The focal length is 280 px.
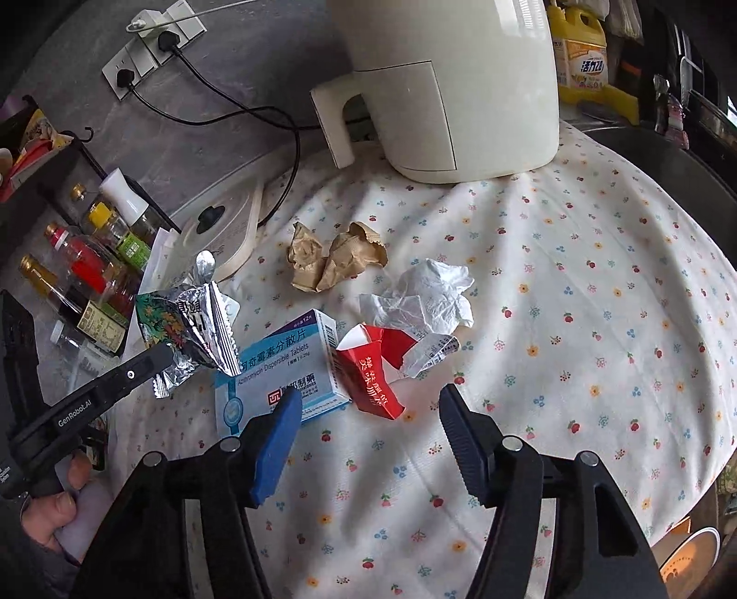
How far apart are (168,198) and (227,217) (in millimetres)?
195

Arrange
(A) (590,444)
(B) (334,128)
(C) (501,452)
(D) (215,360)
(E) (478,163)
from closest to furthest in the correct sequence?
(C) (501,452) < (A) (590,444) < (D) (215,360) < (E) (478,163) < (B) (334,128)

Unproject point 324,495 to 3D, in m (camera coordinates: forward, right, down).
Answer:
(0.143, -0.026, 0.106)

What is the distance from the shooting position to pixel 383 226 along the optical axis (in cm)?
25.6

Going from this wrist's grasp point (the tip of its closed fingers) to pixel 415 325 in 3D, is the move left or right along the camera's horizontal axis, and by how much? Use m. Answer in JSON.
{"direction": "right", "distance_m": 0.028}

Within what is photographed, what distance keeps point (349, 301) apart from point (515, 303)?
120 mm

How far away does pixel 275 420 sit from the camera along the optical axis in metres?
0.089

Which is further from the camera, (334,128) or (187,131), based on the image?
(187,131)

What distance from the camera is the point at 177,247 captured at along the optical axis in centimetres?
37.1

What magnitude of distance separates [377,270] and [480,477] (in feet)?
0.603

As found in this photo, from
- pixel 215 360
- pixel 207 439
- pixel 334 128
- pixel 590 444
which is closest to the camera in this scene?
pixel 590 444

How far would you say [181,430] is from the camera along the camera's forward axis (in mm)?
209

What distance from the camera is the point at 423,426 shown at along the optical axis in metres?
0.150

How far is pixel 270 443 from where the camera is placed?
7.8 cm

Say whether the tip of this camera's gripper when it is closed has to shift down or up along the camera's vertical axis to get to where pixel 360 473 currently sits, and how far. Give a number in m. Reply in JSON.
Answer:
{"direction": "down", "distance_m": 0.055}

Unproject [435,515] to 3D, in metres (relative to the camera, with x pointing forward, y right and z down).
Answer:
(0.123, 0.037, 0.109)

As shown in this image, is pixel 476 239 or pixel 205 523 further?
pixel 476 239

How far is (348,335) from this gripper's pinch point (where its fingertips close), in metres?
0.038

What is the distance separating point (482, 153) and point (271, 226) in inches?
9.96

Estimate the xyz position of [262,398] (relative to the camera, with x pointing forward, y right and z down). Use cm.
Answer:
(17.1, -6.9, 5.4)

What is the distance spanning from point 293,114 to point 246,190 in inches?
5.60

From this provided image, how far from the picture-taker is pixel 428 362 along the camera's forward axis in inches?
6.02

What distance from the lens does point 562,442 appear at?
4.70 inches

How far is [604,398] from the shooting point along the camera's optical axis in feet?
0.394

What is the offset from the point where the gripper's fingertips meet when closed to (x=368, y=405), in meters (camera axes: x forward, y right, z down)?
(0.026, -0.001, 0.015)

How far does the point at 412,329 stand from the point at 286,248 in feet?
0.580

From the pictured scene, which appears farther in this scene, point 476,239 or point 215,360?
point 476,239
